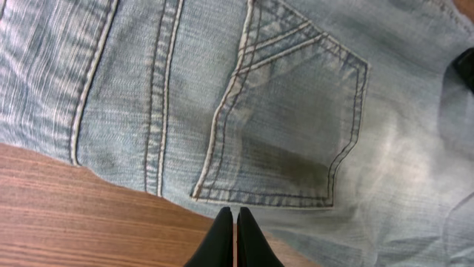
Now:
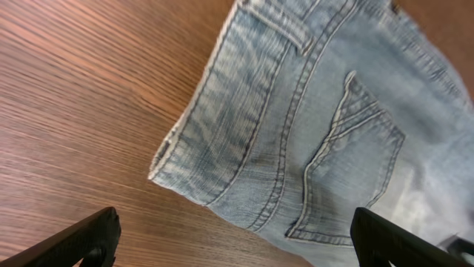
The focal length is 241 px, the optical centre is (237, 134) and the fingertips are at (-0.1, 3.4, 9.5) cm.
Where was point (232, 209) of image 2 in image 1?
[103, 165]
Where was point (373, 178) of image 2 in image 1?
[334, 124]
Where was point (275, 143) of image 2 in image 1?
[141, 78]
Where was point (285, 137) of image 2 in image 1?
[160, 71]
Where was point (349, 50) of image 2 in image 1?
out of view
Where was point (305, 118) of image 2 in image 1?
[190, 46]
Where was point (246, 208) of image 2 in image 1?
[125, 164]
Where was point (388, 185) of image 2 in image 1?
[360, 133]
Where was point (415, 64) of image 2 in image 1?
out of view
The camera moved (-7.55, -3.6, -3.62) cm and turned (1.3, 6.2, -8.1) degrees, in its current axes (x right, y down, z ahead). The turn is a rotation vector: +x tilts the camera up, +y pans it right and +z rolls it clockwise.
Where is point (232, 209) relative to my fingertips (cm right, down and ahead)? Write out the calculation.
Match in image 1: (103, 165)
Lens distortion: small
Without the rotation = (103, 165) rotated by (-1.3, -6.2, 8.1) degrees = (62, 150)
Shift in x = 62 - 232 = -170 px
Pixels from centre = 62 - 237 = -175 px
Depth = (focal length * move right - pixels from centre * move ahead) / shift = (241 * (-7.55) - (-175) * (-3.62)) / (-170) = (-1819.55 - 633.5) / (-170) = -2453.05 / (-170) = 14.4 cm
Right of the camera = (x - centre x) * depth / focal length = (232 - 237) * 14.4 / 241 = -0.3 cm
Down from the camera = (y - centre y) * depth / focal length = (209 - 134) * 14.4 / 241 = 4.5 cm
From the fingertips = (right, down, depth) - fingertips = (-0.3, 4.5, 14.4) - (-0.1, 3.4, 9.5) = (-0.2, 1.1, 4.9) cm
Would the fingertips close on that exact spot? no
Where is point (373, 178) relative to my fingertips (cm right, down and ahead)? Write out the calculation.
Match in image 1: (334, 124)
Lens distortion: small
Without the rotation = (334, 124) rotated by (-1.3, -6.2, 8.1) degrees = (305, 141)
Shift in x = 305 - 373 = -68 px
Pixels from centre = 305 - 237 = 68 px
Depth = (focal length * move right - pixels from centre * move ahead) / shift = (241 * (-7.55) - 68 * (-3.62)) / (-68) = (-1819.55 - (-246.16)) / (-68) = -1573.39 / (-68) = 23.1 cm
Right of the camera = (x - centre x) * depth / focal length = (373 - 237) * 23.1 / 241 = 13.0 cm
Down from the camera = (y - centre y) * depth / focal length = (178 - 134) * 23.1 / 241 = 4.2 cm
From the fingertips = (right, down, depth) - fingertips = (13.0, 4.2, 23.1) - (-0.1, 3.4, 9.5) = (13.1, 0.8, 13.6) cm
Would the fingertips close on that exact spot? no
